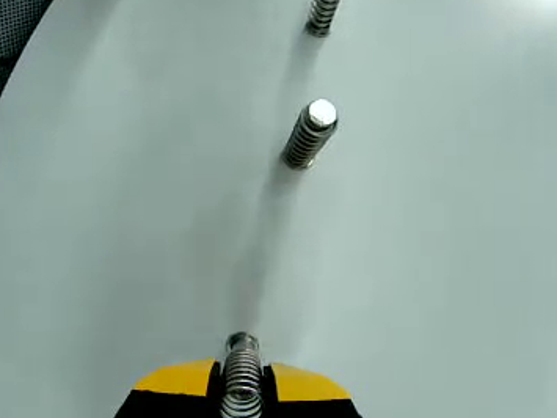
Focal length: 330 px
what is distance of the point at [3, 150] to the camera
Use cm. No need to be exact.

16 cm

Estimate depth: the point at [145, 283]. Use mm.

163 mm

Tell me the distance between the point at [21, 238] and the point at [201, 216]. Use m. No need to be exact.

0.12 m

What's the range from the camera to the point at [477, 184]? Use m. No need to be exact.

0.20 m

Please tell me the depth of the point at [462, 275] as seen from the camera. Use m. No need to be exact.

0.19 m

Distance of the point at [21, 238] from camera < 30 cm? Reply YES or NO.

YES

